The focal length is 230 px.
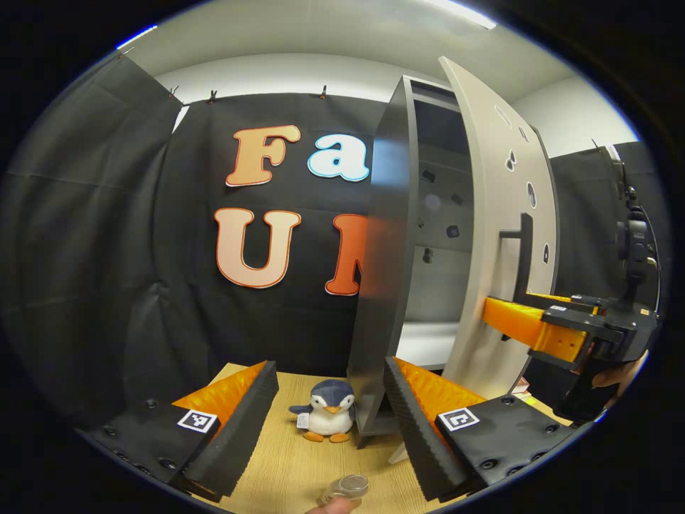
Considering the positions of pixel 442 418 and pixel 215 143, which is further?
pixel 215 143

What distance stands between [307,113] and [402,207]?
2.524ft

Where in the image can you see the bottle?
(346, 489)

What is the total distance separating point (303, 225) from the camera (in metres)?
0.724

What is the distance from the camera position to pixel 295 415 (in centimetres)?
48.7

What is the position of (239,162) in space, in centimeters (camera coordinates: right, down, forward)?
(-37.7, -40.3, 71.9)

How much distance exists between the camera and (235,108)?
72.3cm

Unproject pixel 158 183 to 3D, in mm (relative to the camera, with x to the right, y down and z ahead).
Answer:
(-696, -327, 614)

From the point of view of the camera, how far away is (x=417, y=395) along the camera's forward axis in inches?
3.74

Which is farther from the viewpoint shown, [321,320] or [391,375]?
[321,320]

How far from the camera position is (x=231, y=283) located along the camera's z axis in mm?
719

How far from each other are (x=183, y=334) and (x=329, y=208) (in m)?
0.784

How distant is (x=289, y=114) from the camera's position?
75.8cm

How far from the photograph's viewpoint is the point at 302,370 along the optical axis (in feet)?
2.446

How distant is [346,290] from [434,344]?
36.6 cm

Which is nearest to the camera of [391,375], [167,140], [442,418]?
[442,418]

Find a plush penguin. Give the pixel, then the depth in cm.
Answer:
(327,410), 38.0 cm

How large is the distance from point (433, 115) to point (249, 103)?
0.814 metres

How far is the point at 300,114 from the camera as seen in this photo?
0.763 meters

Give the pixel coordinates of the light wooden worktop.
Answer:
[294,463]
